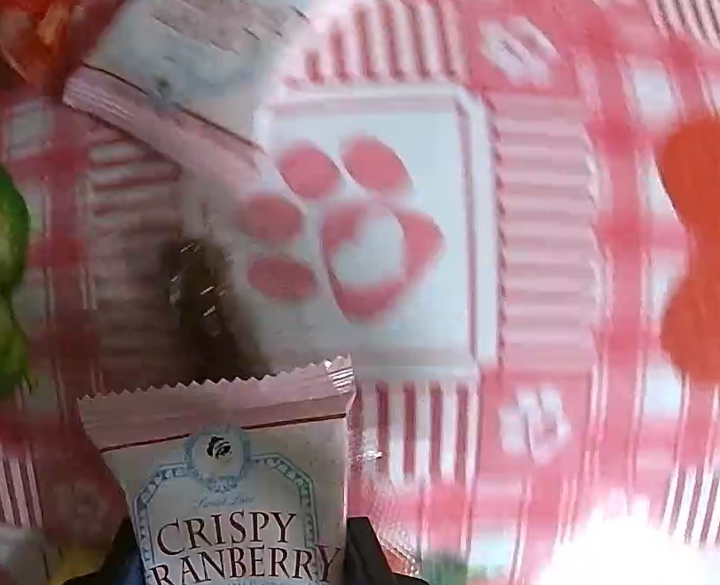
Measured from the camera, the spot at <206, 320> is 136 millimeters away.
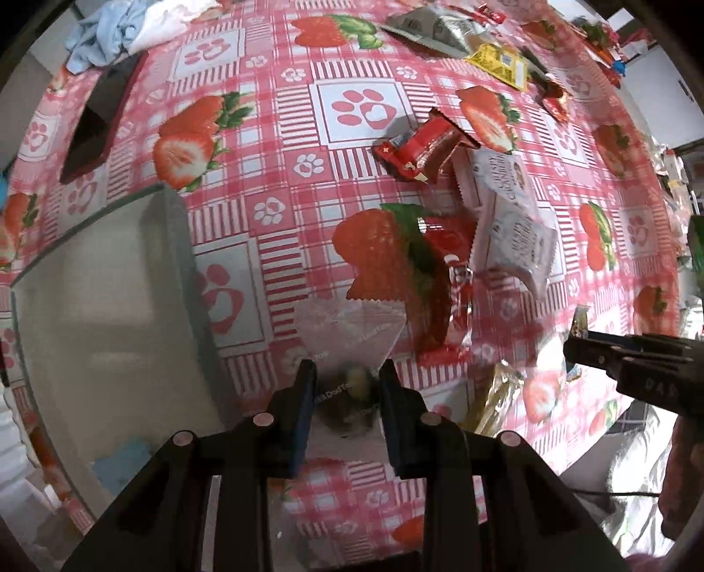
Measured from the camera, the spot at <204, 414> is 136 millimeters away.
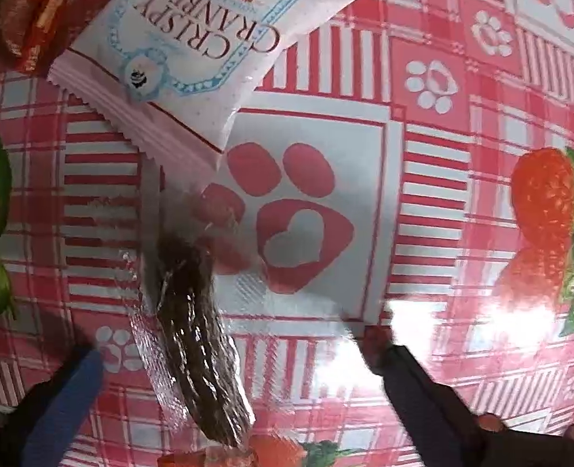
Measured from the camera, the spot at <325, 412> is 124 millimeters away.
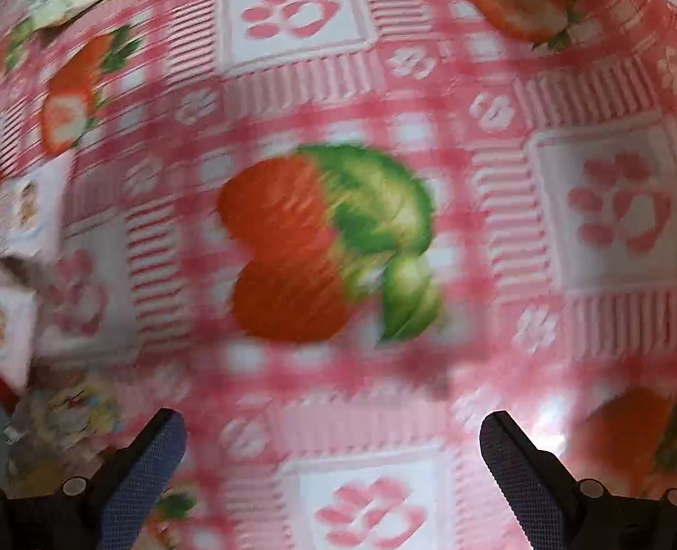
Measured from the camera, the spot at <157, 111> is 136 millimeters away.
